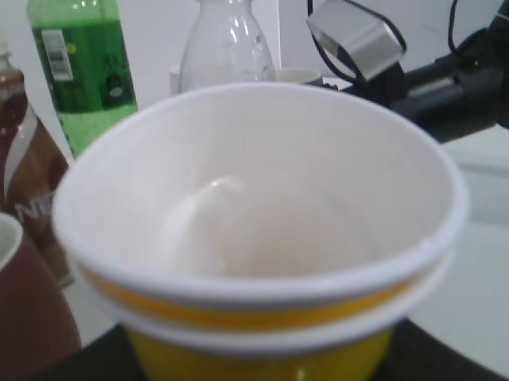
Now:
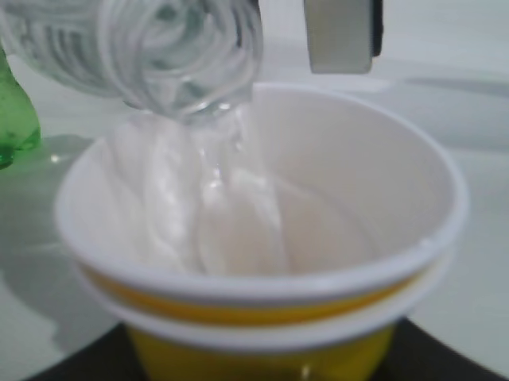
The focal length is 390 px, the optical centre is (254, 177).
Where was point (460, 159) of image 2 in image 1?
[497, 233]
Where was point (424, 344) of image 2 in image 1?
on the gripper
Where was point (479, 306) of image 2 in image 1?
[500, 346]
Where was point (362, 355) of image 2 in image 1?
on the gripper
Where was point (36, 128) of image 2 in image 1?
hidden
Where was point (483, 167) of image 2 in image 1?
out of view
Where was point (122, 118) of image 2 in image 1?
hidden
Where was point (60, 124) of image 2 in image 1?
hidden
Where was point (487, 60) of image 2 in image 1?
out of view
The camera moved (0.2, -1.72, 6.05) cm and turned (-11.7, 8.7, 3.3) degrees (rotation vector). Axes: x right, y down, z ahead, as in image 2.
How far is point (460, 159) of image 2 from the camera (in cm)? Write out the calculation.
Match in image 1: (497, 233)
Lens distortion: small
Without the rotation = (497, 233) rotated by (11.7, -8.7, -3.3) degrees = (421, 140)
Parallax in x = 421 - 460 = -39 px
Pixels from centre = 421 - 254 = 167 px
Depth = (focal length * move right - pixels from centre * move ahead) / parallax = (390 * 0.2 - 167 * 6.05) / (-39) = (78 - 1010.35) / (-39) = -932.35 / (-39) = 23.9 cm
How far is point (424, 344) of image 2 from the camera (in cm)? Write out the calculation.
Match in image 1: it moves with the camera, so can't triangulate
Depth by eye ~ 7.3 cm
